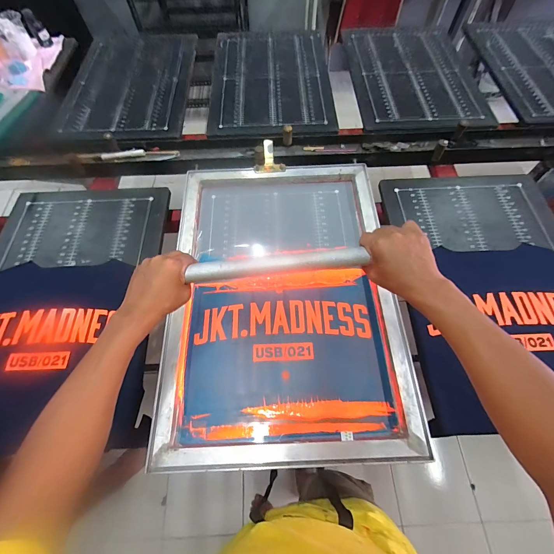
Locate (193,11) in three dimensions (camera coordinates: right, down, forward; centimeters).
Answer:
(-50.7, -161.2, 175.3)

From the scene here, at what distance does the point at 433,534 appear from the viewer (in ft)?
3.505

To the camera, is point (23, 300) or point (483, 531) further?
point (483, 531)

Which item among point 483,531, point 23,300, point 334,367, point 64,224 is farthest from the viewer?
point 483,531

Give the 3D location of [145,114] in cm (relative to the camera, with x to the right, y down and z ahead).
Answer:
(-40.2, -49.5, 88.2)

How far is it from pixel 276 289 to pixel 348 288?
0.156 metres

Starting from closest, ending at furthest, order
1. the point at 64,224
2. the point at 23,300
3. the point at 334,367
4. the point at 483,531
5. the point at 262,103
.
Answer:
the point at 334,367, the point at 23,300, the point at 64,224, the point at 262,103, the point at 483,531

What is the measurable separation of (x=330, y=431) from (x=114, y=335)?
0.385 m

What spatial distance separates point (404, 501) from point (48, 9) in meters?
2.852

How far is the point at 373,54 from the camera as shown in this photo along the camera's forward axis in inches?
39.67

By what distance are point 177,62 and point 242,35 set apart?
0.274 metres

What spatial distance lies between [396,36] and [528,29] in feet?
1.536

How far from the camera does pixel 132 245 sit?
0.690 metres

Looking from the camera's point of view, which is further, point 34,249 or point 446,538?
point 446,538

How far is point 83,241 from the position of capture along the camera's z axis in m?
0.697

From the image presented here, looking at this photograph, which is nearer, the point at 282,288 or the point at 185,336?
the point at 185,336

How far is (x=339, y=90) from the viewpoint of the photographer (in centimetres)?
198.2

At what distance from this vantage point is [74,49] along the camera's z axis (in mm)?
1067

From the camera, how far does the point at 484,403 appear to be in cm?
32.5

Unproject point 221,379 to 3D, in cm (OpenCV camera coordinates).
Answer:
(-10.6, 19.6, 54.9)

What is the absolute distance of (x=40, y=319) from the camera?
2.003 ft

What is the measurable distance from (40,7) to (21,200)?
4.931 feet

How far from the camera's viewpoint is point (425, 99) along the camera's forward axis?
0.886m
